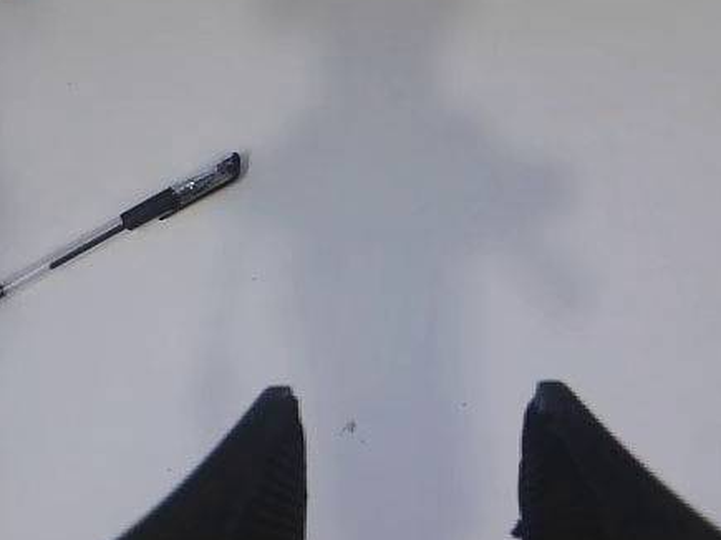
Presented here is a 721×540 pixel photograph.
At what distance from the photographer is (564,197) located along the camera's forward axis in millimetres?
391

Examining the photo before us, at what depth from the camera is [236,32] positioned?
0.435 m

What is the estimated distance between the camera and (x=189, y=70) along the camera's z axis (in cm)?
43.8

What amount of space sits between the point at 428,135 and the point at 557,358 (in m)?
0.128

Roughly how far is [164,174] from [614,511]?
0.383 meters

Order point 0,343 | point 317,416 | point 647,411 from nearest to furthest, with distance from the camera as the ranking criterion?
point 647,411
point 317,416
point 0,343

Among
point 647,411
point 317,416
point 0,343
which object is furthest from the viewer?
point 0,343

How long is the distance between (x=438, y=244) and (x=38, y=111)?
0.231m

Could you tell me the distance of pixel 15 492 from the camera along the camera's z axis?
17.11 inches

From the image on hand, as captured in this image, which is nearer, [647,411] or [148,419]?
[647,411]

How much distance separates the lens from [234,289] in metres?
0.421

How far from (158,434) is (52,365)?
0.068 meters

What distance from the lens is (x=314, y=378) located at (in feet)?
1.339

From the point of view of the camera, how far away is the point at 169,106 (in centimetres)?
43.8

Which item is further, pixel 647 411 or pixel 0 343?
pixel 0 343

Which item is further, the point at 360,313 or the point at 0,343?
the point at 0,343

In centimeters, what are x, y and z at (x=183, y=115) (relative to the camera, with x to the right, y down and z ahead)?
(-9.4, -8.2, 43.6)

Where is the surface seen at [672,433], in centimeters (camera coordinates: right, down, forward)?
(14.3, 7.5, 37.1)

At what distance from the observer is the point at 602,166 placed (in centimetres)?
38.9

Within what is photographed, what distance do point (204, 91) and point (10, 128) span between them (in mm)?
110

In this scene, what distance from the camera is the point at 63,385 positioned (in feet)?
1.426

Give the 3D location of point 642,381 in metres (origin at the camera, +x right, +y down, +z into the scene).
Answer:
(0.132, 0.052, 0.376)

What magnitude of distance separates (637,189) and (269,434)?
32.4 centimetres
